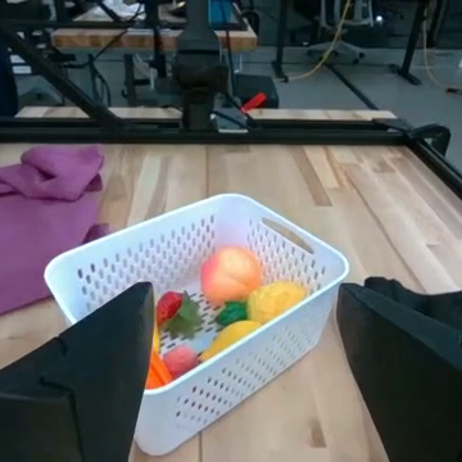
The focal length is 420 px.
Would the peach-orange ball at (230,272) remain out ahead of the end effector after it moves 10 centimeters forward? Yes.
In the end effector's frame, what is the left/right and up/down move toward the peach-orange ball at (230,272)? 0.1 centimeters to the left and 10.7 centimeters down.
